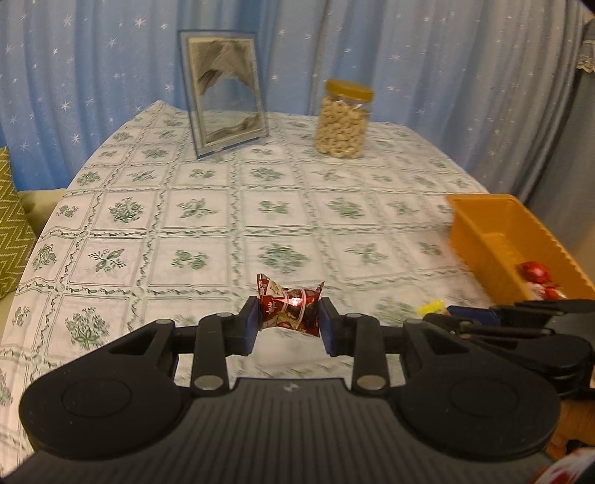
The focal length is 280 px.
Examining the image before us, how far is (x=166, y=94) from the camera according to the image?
0.625 metres

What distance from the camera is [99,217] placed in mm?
300

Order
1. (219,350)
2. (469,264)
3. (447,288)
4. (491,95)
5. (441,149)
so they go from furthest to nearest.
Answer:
1. (441,149)
2. (491,95)
3. (469,264)
4. (447,288)
5. (219,350)

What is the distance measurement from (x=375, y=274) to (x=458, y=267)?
131 millimetres

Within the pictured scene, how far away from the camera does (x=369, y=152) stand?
1.783 feet

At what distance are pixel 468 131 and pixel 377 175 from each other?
2.186ft

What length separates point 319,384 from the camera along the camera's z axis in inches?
2.37

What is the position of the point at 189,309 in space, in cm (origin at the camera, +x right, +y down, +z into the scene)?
(-9.0, 6.6, 23.2)

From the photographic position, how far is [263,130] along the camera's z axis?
504 mm

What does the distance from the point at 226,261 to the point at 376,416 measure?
0.815ft

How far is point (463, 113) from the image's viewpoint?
796 millimetres

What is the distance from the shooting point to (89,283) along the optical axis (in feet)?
0.749

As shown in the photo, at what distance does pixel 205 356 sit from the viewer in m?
0.072

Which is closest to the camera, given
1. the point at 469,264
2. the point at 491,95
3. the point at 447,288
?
the point at 447,288

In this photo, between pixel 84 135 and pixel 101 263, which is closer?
pixel 101 263

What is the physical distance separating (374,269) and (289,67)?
577 millimetres

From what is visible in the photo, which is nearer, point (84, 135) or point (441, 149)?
point (84, 135)

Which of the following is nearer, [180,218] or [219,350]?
[219,350]

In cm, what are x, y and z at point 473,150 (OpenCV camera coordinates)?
(69.3, -32.0, 84.6)

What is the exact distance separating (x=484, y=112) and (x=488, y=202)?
684mm

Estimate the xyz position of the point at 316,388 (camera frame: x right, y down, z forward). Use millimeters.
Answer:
(6, 36, 59)

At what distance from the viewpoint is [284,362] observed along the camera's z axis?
0.207 metres

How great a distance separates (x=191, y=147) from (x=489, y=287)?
518 millimetres
